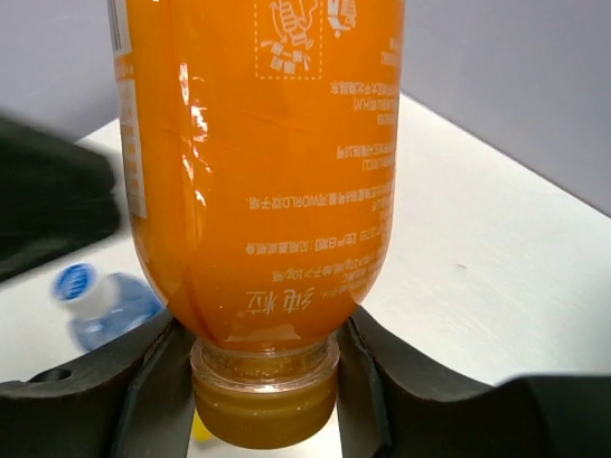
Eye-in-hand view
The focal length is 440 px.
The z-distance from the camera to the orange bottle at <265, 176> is 3.2 inches.
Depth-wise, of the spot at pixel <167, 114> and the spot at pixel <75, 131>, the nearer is the spot at pixel <167, 114>.
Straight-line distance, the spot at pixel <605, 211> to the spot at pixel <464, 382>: 21.2 inches.
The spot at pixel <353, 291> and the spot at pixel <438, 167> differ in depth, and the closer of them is the spot at pixel <353, 291>.
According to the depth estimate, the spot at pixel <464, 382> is 2.9 inches from the camera.
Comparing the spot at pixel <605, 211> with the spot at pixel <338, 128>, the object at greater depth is the spot at pixel <605, 211>.
